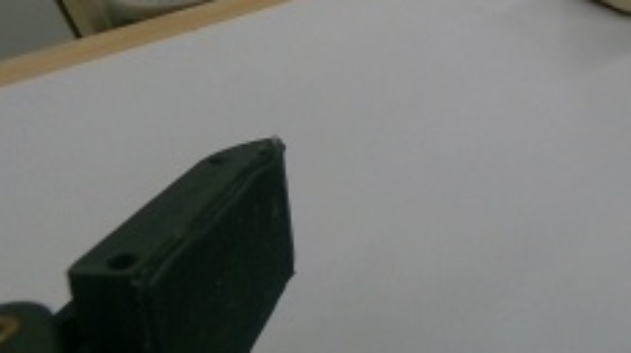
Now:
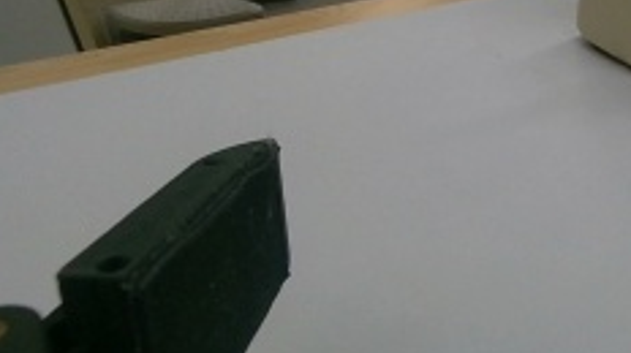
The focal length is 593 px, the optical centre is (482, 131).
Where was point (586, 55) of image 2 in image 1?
[571, 2]
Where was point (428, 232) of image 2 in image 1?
[404, 203]
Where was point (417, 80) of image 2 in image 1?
[394, 44]
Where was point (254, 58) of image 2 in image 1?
[226, 36]
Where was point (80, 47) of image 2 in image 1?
[78, 38]
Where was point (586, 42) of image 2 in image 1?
out of view
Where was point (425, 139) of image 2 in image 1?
[402, 106]
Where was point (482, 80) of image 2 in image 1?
[462, 38]
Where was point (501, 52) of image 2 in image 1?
[482, 7]
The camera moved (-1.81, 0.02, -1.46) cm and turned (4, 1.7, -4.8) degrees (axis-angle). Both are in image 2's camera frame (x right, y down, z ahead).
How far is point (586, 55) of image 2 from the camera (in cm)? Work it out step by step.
Same point in image 1: (571, 2)
Lens distortion: small
Corrected for the turn = (571, 2) rotated by (-4, -1.7, 4.8) degrees = (561, 52)
Parallax in x = 561 - 586 = -25 px
Pixels from centre = 561 - 482 = 79 px
Depth = (focal length · move right - pixels from centre · move ahead) / parallax = (593 · (-1.81) - 79 · (-1.46)) / (-25) = (-1073.33 - (-115.34)) / (-25) = -957.99 / (-25) = 38.3 cm
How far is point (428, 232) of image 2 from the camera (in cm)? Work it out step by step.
Same point in image 1: (404, 203)
Lens distortion: small
Corrected for the turn = (404, 203) rotated by (-4, -1.7, 4.8) degrees = (378, 238)
Parallax in x = 378 - 428 = -50 px
Pixels from centre = 378 - 482 = -104 px
Depth = (focal length · move right - pixels from centre · move ahead) / parallax = (593 · (-1.81) - (-104) · (-1.46)) / (-50) = (-1073.33 - 151.84) / (-50) = -1225.17 / (-50) = 24.5 cm
